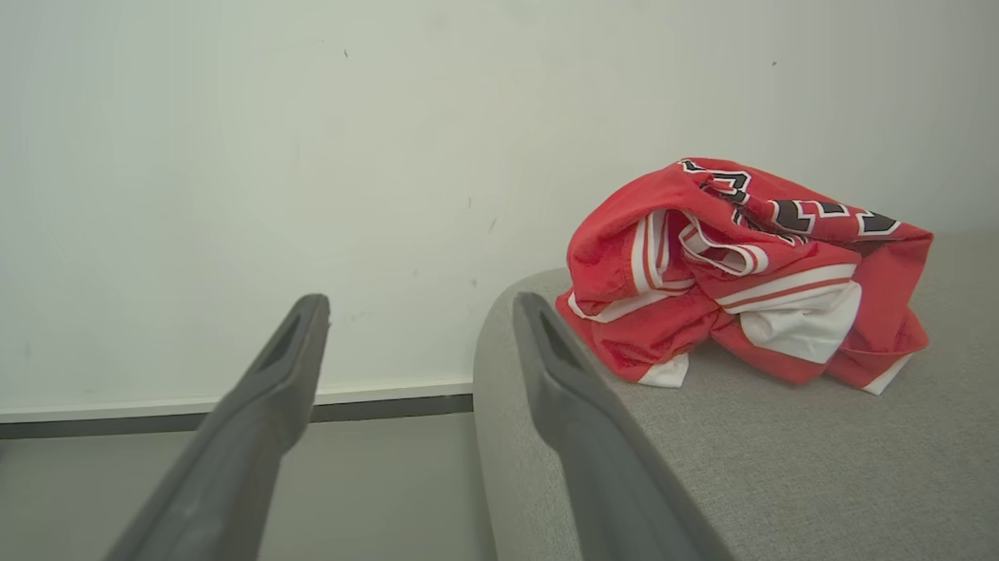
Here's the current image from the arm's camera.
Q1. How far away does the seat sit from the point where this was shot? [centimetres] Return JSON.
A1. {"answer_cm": 24.8}

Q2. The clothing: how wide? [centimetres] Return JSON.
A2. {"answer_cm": 14.3}

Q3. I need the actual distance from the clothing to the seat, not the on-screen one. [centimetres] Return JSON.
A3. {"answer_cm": 12.8}

